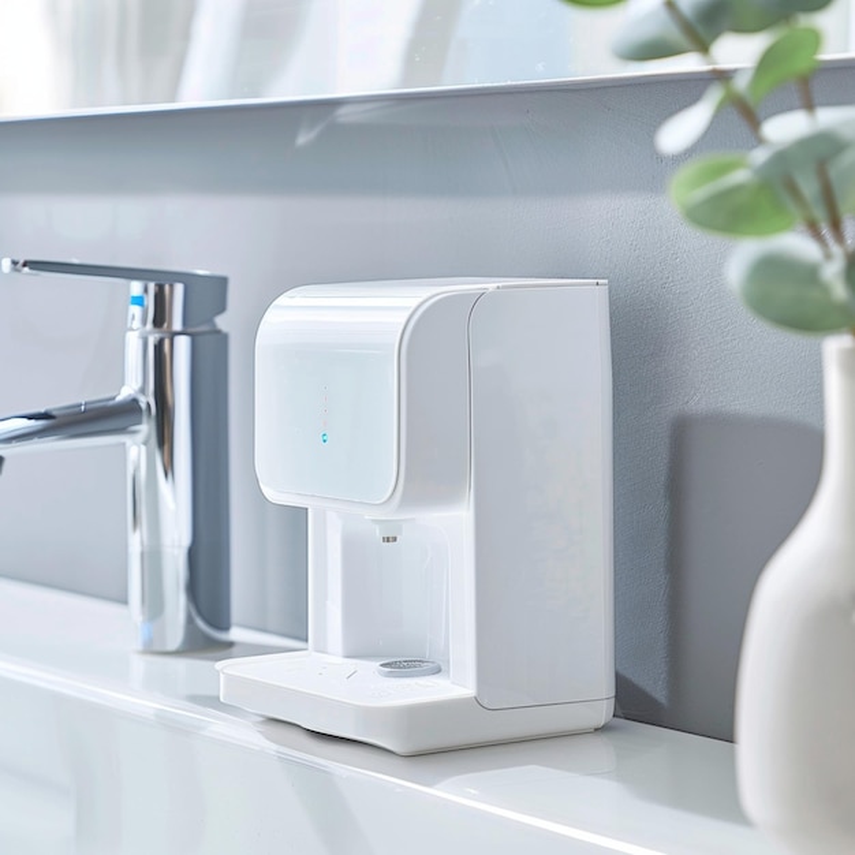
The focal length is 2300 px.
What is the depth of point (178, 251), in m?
1.50
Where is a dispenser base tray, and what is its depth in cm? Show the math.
Position in the image: (389, 704)
Edges: (220, 682), (600, 725)
Size in the image = √((600 - 220)² + (725 - 682)²) = 382 px
True size ≈ 19.6 cm
Depth = focal length × true size / size in the image = 2300 × 19.6 / 382 = 118.0 cm
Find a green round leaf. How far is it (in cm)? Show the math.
Position in the image: (730, 198)
Edges: (674, 176), (794, 223)
Size in the image = √((794 - 674)² + (223 - 176)²) = 129 px
True size ≈ 4.6 cm
Depth = focal length × true size / size in the image = 2300 × 4.6 / 129 = 82.0 cm
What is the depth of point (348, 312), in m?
1.17
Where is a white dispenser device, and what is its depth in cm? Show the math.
Position in the image: (443, 510)
Edges: (439, 280), (443, 747)
Size in the image = √((443 - 439)² + (747 - 280)²) = 467 px
True size ≈ 23.9 cm
Depth = focal length × true size / size in the image = 2300 × 23.9 / 467 = 117.7 cm
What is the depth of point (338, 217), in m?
1.39
